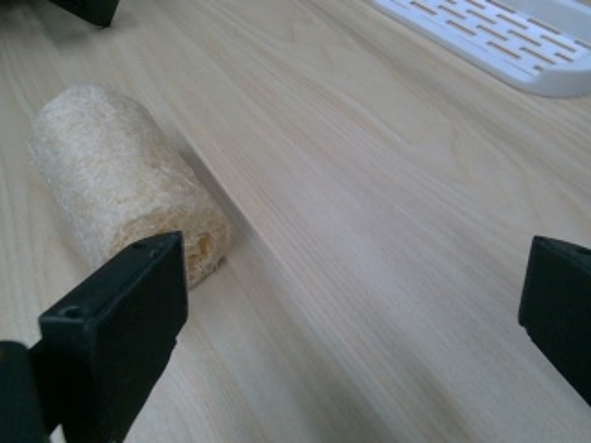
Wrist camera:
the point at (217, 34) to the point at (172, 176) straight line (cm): 16.3
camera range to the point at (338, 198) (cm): 17.8
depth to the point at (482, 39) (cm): 23.0
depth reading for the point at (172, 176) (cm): 14.3
